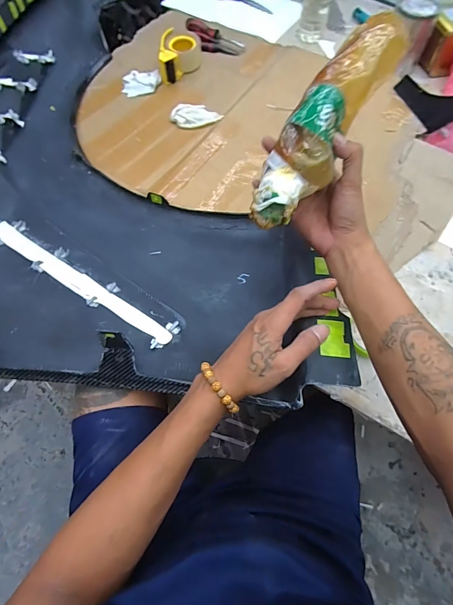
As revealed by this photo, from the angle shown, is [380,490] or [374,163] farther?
[380,490]

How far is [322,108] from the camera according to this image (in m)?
0.315

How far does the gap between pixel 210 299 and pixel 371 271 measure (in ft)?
0.787

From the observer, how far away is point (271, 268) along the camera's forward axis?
535 mm

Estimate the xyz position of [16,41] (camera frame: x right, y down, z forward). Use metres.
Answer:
(-0.504, -0.624, 0.783)

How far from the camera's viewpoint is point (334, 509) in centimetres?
47.7

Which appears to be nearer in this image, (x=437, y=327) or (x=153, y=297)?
(x=153, y=297)

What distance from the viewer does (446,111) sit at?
2.360ft

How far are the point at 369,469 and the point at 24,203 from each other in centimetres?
111.5

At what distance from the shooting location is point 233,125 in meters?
0.780

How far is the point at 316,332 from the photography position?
0.344m

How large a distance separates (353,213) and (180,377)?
0.304 m

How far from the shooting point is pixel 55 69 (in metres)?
0.838

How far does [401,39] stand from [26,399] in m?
1.253

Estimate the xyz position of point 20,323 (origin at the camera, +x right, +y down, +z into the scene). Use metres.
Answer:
(-0.308, 0.031, 0.487)

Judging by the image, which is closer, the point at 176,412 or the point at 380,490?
the point at 176,412

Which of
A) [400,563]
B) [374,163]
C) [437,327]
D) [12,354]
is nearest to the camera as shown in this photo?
[12,354]

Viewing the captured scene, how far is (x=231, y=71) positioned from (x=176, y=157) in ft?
1.113

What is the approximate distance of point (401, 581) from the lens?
2.811 feet

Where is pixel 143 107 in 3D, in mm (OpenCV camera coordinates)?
(-205, -482, 810)

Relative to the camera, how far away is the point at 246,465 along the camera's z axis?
516mm

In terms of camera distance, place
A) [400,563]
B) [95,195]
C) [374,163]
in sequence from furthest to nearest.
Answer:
[400,563] > [374,163] > [95,195]

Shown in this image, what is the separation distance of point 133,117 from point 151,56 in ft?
0.784
